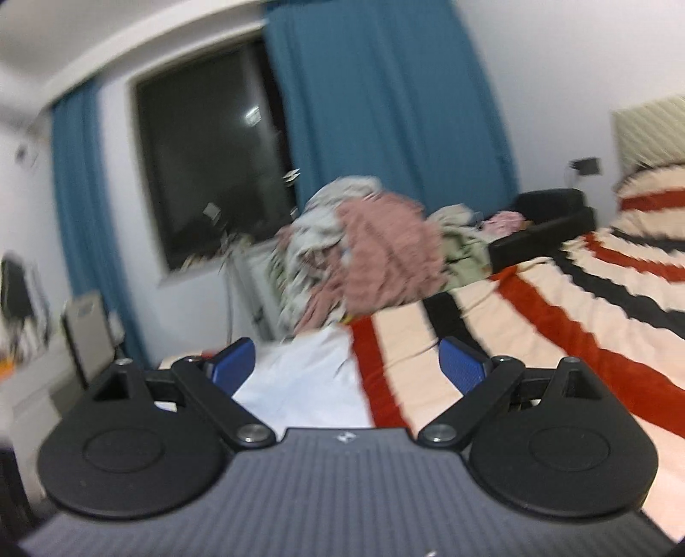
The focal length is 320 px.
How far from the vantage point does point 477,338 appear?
56.3cm

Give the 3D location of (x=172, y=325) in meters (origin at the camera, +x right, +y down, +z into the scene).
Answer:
(-1.199, 0.406, 1.908)

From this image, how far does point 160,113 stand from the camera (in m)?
1.788

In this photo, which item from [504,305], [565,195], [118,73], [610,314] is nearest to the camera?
[610,314]

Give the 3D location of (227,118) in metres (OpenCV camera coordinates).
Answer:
(-0.810, -0.990, 1.859)

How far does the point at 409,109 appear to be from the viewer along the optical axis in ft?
5.740

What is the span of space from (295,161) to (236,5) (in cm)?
119.7

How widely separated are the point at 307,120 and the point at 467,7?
1423mm

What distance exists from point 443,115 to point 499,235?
0.905 meters

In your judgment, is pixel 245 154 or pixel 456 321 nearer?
pixel 456 321

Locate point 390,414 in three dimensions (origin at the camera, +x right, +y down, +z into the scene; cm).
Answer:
(6.3, 21.9, 42.9)

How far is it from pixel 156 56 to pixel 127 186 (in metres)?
0.979

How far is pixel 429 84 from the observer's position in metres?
1.737

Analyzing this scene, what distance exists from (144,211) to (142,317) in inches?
29.64

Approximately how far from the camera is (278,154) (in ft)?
6.348

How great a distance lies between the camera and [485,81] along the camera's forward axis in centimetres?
175.3

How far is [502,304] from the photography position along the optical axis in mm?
630

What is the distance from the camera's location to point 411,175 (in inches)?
72.25

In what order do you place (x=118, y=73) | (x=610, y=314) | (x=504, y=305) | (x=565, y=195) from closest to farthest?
(x=610, y=314)
(x=504, y=305)
(x=565, y=195)
(x=118, y=73)

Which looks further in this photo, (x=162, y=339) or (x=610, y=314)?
(x=162, y=339)

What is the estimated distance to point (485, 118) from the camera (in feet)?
5.944

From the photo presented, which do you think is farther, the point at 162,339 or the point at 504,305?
the point at 162,339

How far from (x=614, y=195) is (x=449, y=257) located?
36.03 inches
